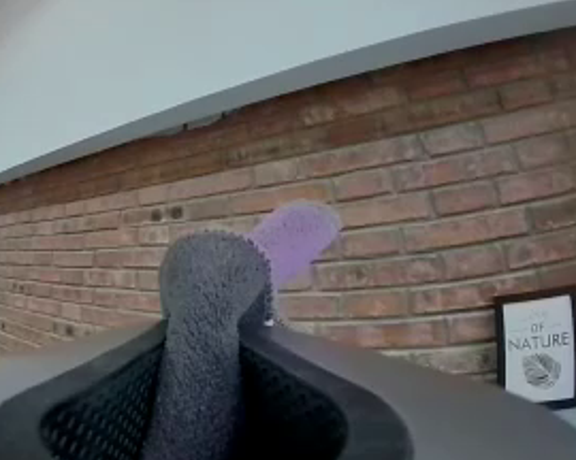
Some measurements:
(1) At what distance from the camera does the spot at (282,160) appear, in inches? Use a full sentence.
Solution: Looking through the camera, the spot at (282,160) is about 28.9in away.
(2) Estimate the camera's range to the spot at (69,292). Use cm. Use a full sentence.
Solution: Relative to the camera, the spot at (69,292) sits at a depth of 93.4cm.
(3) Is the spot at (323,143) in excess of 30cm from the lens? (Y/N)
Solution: Y
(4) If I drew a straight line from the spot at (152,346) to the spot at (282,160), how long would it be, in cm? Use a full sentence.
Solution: Taking depth into account, the spot at (152,346) and the spot at (282,160) are 67.2cm apart.
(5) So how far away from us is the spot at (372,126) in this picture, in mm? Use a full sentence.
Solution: The camera sees the spot at (372,126) at a depth of 676mm.
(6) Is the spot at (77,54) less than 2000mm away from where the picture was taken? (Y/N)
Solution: Y
